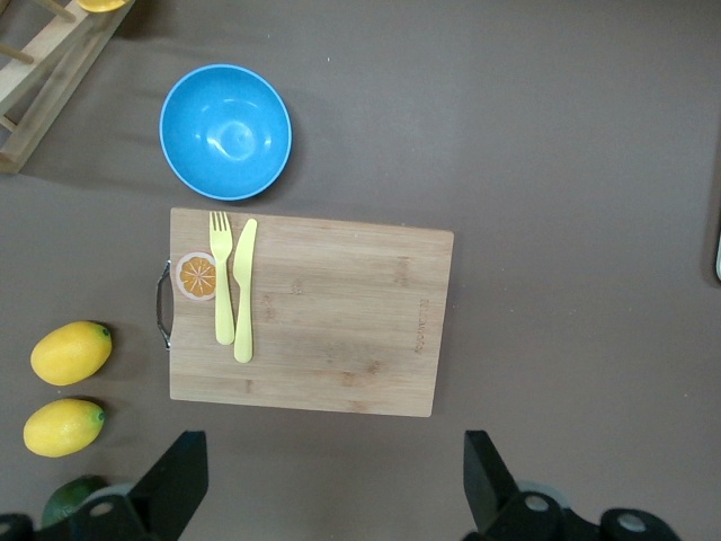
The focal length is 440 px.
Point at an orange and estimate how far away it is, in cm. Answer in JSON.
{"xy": [194, 269], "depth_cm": 50.5}
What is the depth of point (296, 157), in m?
0.502
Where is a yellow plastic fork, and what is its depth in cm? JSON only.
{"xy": [221, 236], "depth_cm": 49.7}
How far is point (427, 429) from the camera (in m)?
0.568
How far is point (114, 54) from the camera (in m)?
0.475
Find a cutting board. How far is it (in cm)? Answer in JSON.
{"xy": [349, 295], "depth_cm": 52.0}
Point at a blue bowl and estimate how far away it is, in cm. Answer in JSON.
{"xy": [227, 135], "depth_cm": 48.2}
